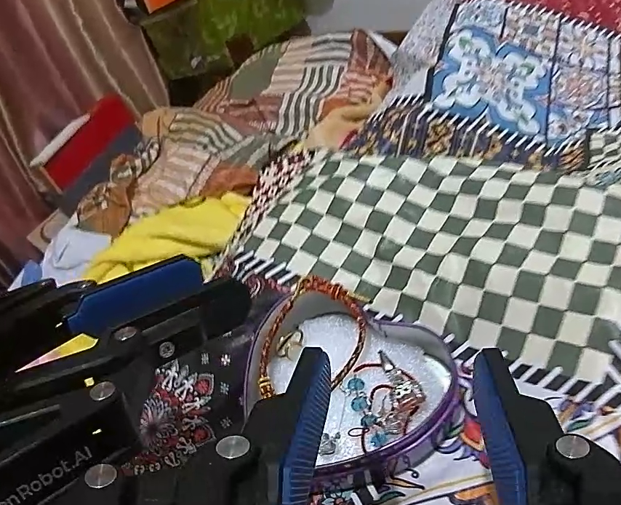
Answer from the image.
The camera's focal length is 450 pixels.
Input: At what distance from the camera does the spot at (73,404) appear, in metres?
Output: 0.091 metres.
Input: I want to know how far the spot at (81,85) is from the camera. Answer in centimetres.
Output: It's 146.8 centimetres away.
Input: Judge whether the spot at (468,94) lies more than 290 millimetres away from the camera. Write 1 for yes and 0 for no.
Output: 1
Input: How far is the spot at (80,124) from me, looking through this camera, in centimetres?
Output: 98.0 centimetres, roughly.
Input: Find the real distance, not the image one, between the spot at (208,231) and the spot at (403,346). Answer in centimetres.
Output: Approximately 27.6 centimetres.
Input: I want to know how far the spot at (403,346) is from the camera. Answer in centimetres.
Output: 20.2 centimetres from the camera.
